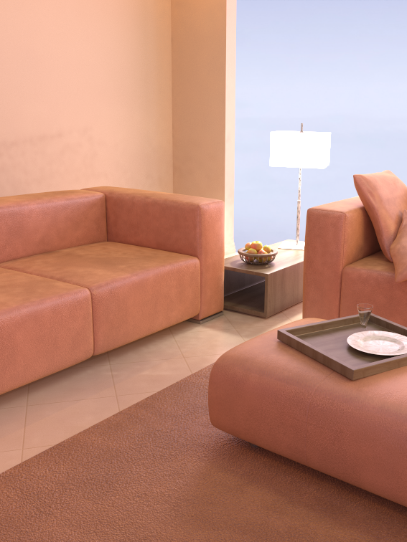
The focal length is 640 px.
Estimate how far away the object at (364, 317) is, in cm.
239.5
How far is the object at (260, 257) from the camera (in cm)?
376.0
